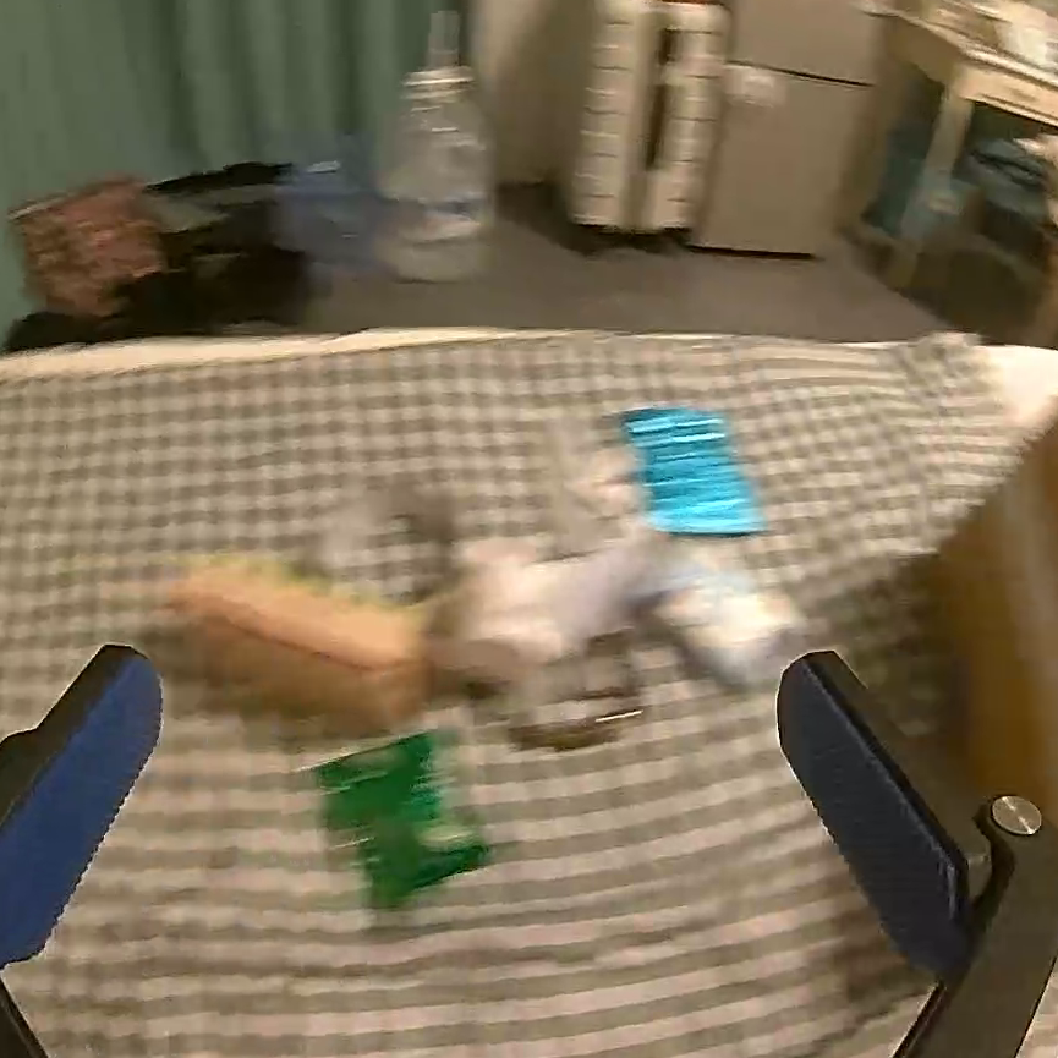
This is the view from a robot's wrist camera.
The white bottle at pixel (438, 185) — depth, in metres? Approximately 1.448 metres
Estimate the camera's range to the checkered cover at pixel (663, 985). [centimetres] Approximately 24.8 centimetres
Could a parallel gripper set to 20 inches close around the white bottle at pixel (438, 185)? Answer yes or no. Yes
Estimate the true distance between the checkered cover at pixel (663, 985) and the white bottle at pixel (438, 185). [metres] Approximately 1.414 metres
